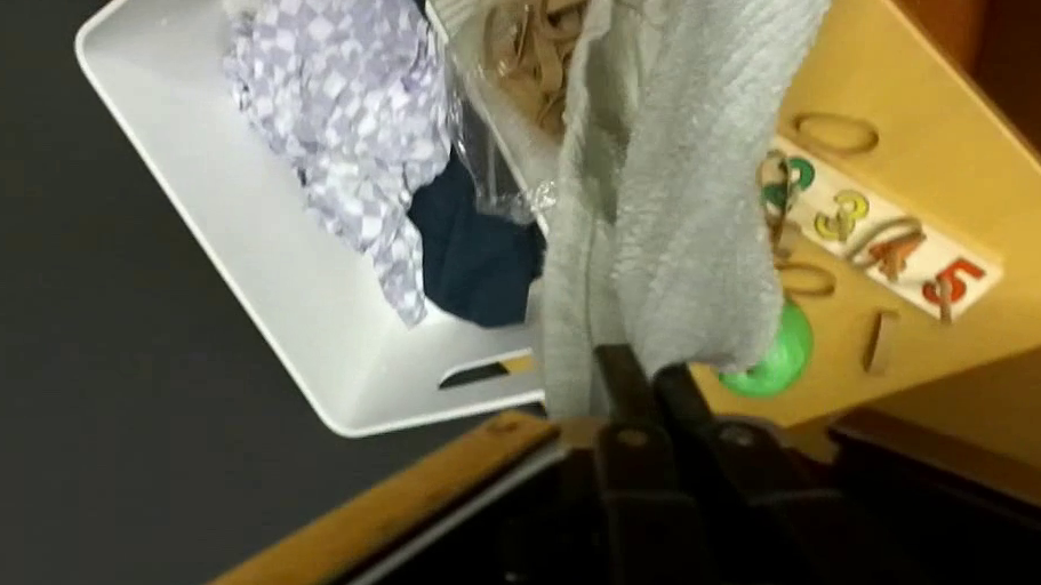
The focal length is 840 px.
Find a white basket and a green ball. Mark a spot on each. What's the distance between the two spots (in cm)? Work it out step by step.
White basket: at (369, 365), depth ≈ 76.5 cm
Green ball: at (770, 385), depth ≈ 64.5 cm
Offset across the image ≈ 32.7 cm
Depth offset = 76.5 - 64.5 = 12.0 cm
Straight-line distance = sqrt(offset across the image^2 + depth offset^2) = sqrt(32.7^2 + 12.0^2) = 34.8 cm
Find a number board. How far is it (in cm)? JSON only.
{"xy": [842, 214], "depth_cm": 61.4}
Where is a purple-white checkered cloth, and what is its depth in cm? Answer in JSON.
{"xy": [334, 59], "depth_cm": 57.1}
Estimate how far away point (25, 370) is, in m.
0.610
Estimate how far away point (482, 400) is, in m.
0.639
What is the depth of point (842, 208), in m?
0.613
